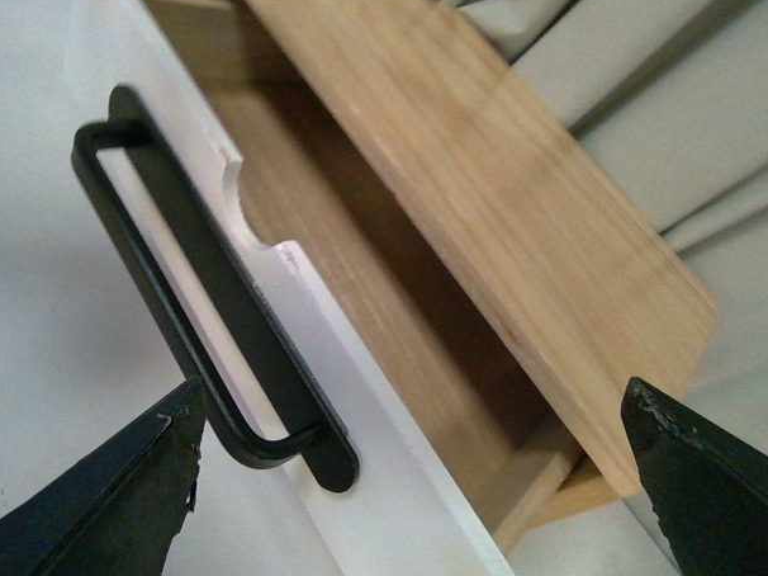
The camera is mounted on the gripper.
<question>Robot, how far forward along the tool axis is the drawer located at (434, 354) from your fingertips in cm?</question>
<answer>15.9 centimetres.</answer>
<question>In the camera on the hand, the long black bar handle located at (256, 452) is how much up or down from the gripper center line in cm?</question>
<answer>Down: 6.6 centimetres.</answer>
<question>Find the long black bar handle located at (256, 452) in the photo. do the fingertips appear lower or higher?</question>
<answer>Higher.</answer>
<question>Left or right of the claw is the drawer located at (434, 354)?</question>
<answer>Right.</answer>
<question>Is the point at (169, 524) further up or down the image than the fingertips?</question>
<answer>Down.</answer>
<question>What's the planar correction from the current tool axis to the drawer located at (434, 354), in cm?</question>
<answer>Right: 3.3 centimetres, then down: 11.8 centimetres.</answer>
